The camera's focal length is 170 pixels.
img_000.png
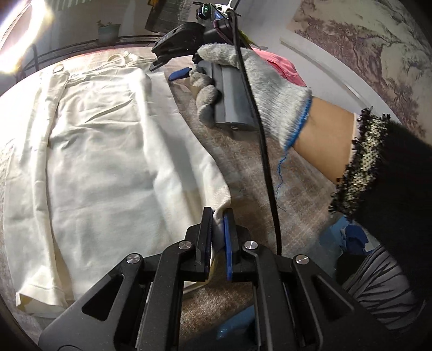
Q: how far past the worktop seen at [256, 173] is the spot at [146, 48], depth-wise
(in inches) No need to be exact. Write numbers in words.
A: seven inches
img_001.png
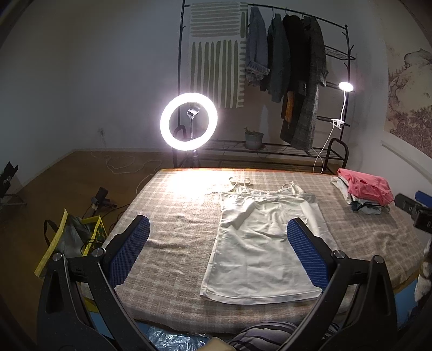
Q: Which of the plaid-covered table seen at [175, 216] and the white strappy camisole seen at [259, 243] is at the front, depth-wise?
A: the white strappy camisole
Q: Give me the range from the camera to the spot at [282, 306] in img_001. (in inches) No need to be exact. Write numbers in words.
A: nine inches
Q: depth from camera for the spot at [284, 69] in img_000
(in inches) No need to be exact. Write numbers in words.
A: sixteen inches
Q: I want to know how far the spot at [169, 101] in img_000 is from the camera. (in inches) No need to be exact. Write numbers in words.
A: nine inches
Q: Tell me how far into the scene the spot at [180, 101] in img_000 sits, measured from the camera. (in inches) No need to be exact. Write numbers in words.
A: ten inches
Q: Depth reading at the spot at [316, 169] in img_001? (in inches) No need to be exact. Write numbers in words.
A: fifty-seven inches
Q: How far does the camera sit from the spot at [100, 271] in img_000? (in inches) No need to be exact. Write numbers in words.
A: four inches
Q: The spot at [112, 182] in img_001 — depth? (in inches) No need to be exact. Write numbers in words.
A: forty-seven inches
